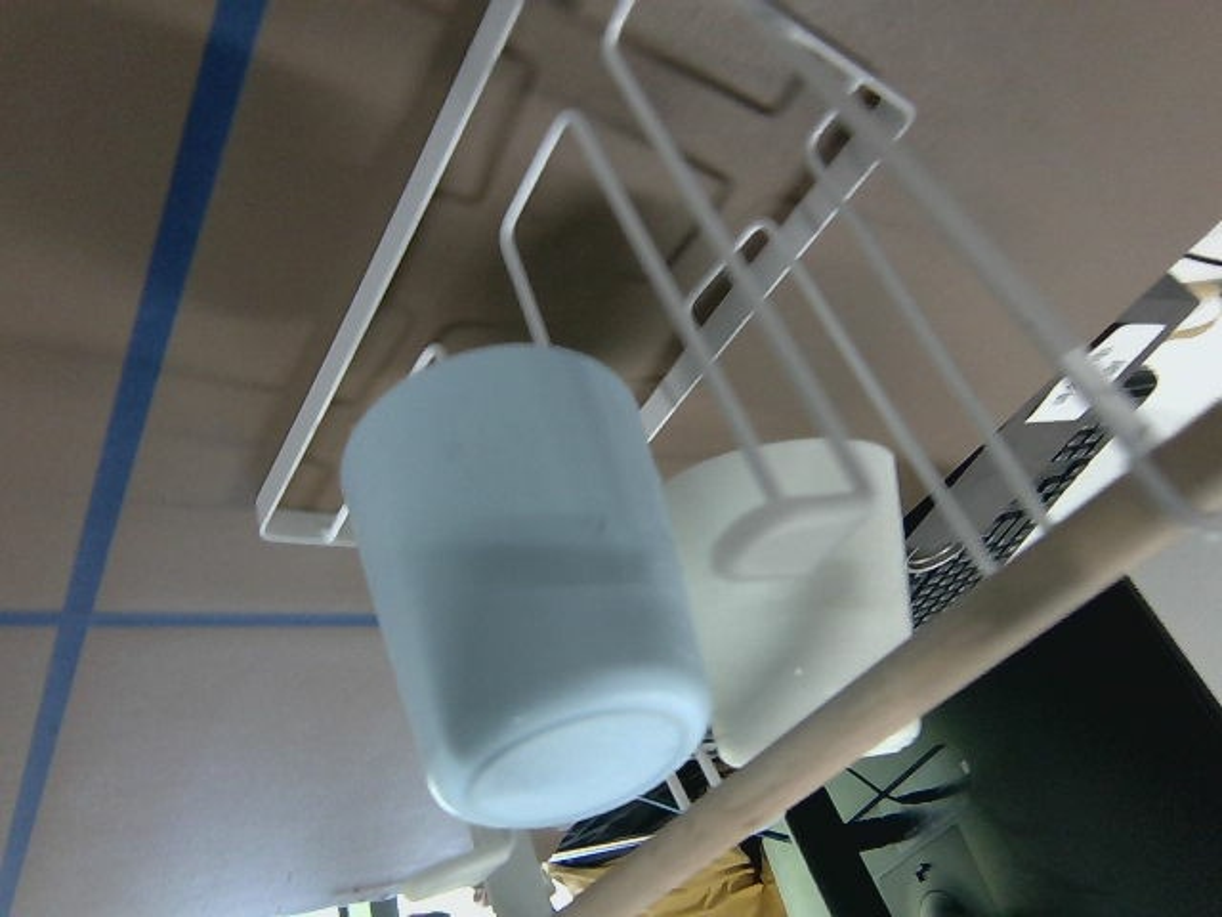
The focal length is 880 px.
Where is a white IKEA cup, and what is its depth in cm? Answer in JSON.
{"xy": [503, 488], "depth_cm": 16.8}
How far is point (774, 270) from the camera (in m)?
0.320
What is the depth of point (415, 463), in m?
0.176
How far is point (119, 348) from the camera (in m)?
0.256
